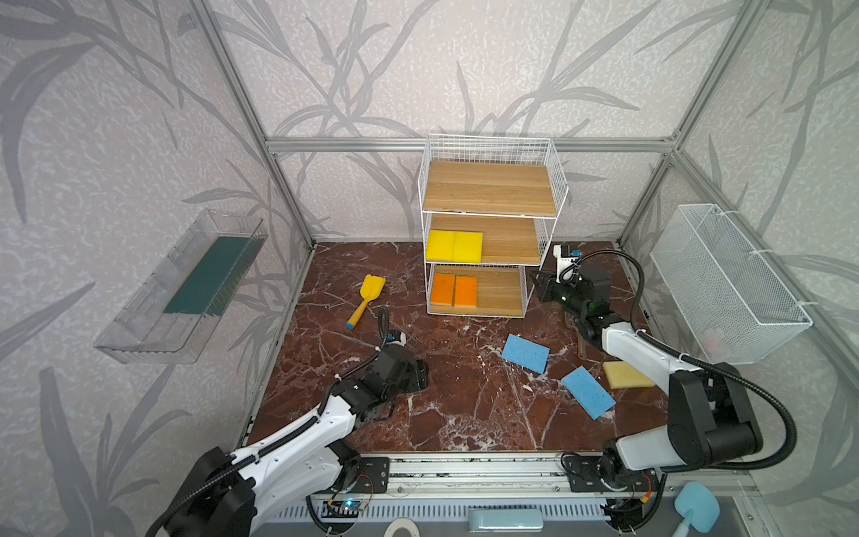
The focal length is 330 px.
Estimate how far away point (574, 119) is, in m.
0.939
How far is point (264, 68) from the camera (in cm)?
82.4
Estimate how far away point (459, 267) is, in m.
1.143
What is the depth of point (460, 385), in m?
0.896
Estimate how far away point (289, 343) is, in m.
0.973
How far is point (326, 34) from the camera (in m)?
0.773
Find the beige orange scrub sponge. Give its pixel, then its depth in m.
(441, 291), 1.060 m
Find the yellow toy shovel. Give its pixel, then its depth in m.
(370, 289), 1.090 m
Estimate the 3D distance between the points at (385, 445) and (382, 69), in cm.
93.4
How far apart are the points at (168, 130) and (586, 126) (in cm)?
101.4
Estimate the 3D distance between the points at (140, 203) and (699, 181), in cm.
125.7
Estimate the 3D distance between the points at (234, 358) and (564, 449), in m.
0.869
